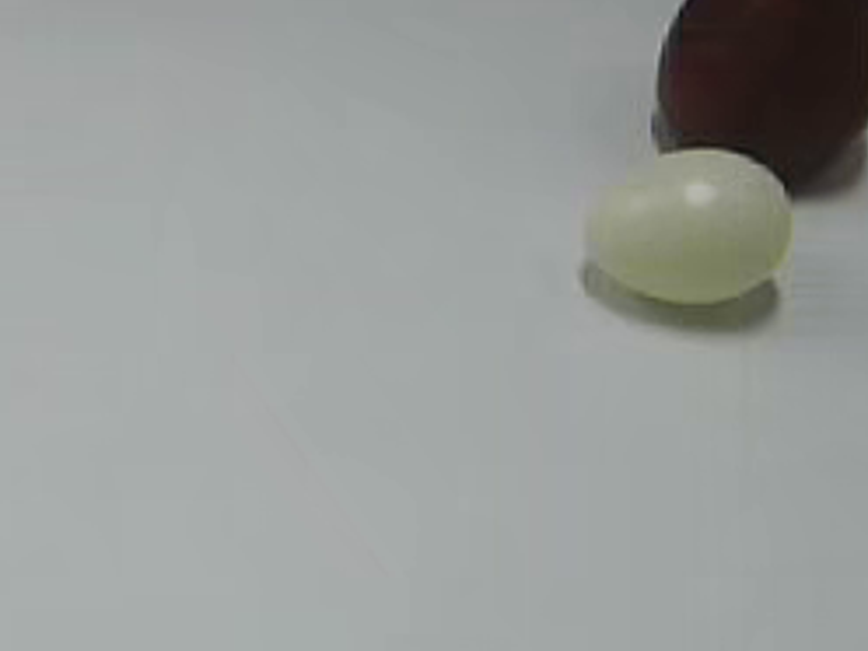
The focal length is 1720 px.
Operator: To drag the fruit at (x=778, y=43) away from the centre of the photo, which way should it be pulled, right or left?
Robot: Right
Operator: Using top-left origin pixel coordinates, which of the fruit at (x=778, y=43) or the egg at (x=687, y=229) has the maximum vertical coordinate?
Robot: The egg
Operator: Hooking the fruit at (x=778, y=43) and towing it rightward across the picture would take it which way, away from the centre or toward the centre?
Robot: Away from the centre
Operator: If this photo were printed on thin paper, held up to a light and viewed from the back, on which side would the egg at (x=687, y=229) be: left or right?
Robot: Left
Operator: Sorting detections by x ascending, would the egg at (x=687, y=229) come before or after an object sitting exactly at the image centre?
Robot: After
